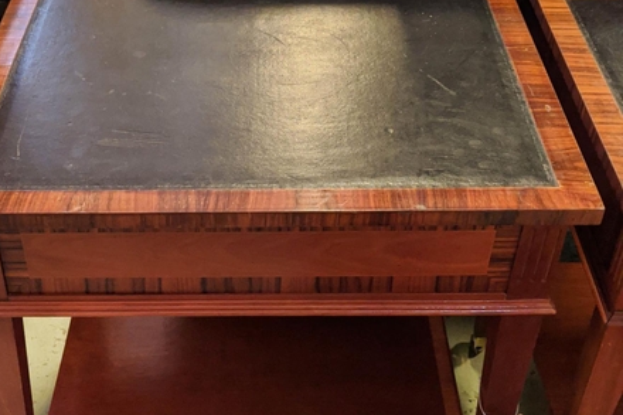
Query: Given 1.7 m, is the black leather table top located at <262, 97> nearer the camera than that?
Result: Yes.
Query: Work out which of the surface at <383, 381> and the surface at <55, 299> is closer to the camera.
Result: The surface at <55, 299> sits closer.
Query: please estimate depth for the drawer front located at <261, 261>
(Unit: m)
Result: Somewhere near 1.21 m.
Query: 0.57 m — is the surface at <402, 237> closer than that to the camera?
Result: No.
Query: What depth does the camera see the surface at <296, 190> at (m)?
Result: Roughly 1.17 m from the viewpoint.
